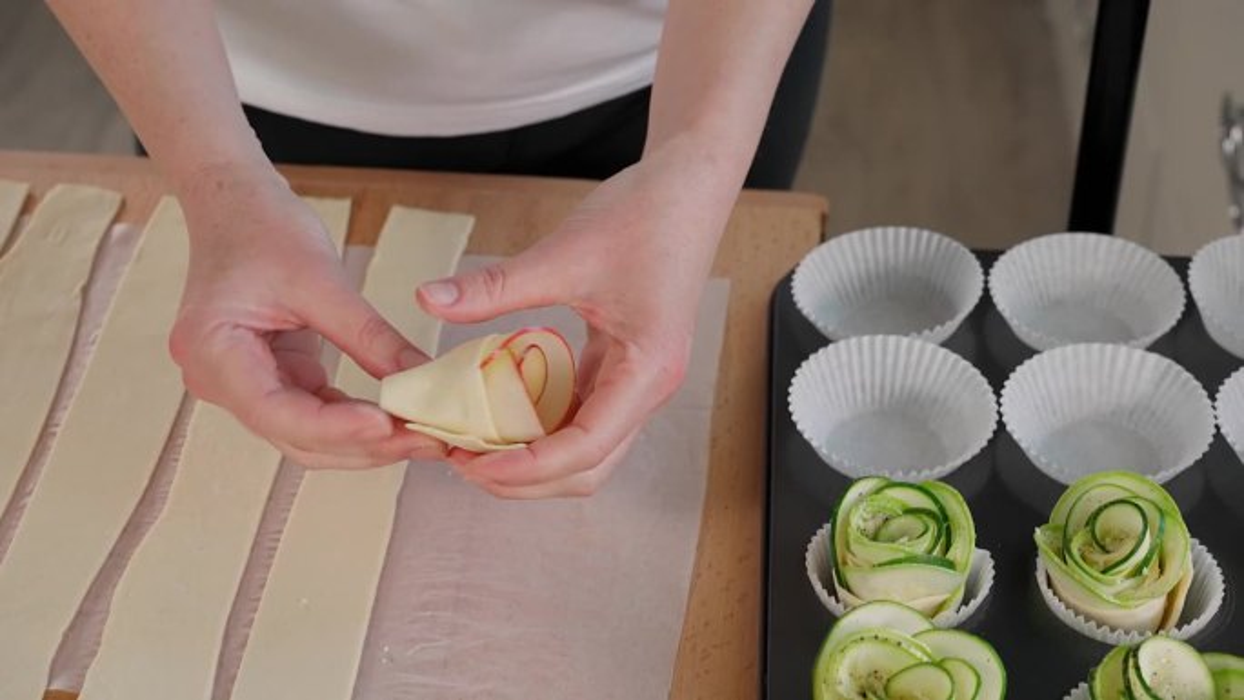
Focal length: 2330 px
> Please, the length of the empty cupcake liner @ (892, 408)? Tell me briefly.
Around 7.1 cm long.
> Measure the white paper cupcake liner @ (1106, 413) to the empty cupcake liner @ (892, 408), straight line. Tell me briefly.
Approximately 7.3 cm.
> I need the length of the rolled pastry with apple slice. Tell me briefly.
close to 5.8 cm
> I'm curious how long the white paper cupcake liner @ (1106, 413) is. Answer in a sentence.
I make the white paper cupcake liner @ (1106, 413) about 7.1 cm.
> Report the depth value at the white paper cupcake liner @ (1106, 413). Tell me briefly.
Depth: 79.3 cm.
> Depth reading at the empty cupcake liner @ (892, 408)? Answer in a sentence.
The empty cupcake liner @ (892, 408) sits about 80.0 cm away.
